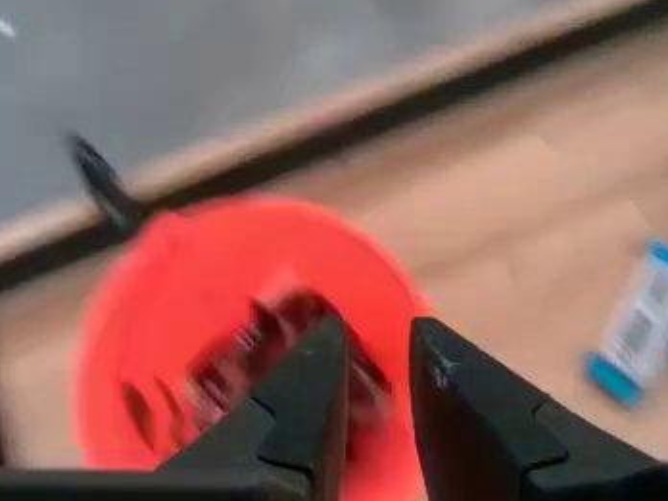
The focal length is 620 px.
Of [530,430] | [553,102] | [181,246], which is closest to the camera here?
[530,430]

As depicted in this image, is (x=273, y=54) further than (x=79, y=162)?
Yes

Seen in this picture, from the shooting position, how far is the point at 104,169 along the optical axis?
370mm

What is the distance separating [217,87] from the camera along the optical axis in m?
1.42

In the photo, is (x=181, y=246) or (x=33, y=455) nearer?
(x=181, y=246)

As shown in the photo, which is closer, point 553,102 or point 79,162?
point 79,162

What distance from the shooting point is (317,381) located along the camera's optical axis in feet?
0.26

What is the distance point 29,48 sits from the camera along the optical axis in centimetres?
147.1

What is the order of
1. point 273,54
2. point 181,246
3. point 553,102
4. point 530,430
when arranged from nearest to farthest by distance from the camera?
point 530,430, point 181,246, point 553,102, point 273,54

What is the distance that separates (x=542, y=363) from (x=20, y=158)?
1.35 metres

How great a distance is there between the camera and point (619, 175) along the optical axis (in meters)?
0.39

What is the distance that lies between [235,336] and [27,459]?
139 mm

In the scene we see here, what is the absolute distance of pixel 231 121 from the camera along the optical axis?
1393mm

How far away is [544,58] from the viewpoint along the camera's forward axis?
406 millimetres

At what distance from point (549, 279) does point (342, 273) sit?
0.16m

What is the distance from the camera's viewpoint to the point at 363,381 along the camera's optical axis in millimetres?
268

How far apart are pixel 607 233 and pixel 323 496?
35.6 cm

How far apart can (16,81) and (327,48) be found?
29.11 inches

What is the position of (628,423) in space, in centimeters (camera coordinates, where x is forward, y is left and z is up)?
(34.4, -16.2, -9.5)

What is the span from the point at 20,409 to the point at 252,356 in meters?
0.14

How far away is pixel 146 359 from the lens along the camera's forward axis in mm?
295

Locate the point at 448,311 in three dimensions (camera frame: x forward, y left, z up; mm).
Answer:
(367, -67, -36)

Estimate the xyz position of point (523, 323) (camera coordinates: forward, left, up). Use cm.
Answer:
(36.3, -11.0, -4.2)
